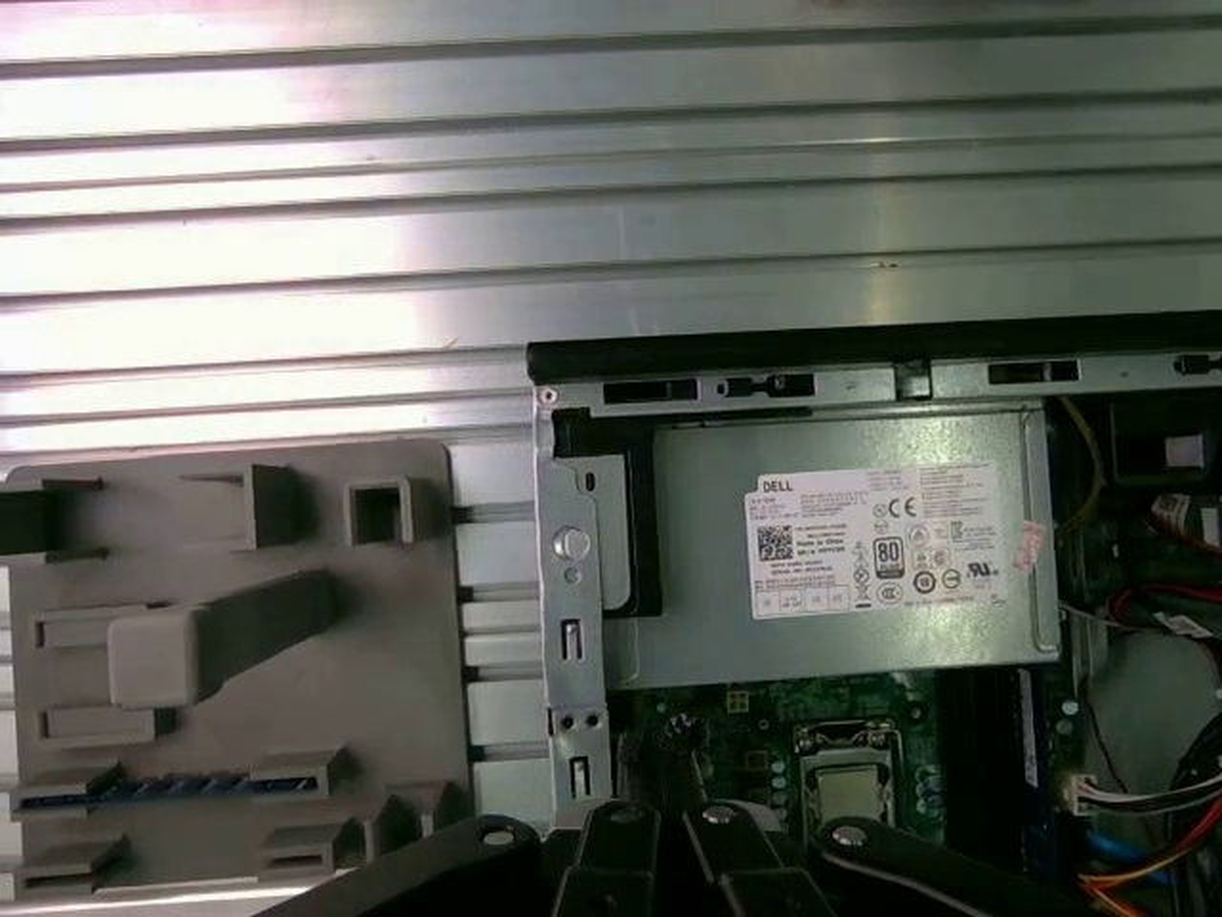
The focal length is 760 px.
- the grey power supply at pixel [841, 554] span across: 7.6 cm
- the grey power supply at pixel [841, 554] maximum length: 10.9 cm
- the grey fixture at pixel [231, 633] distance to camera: 26.4 cm
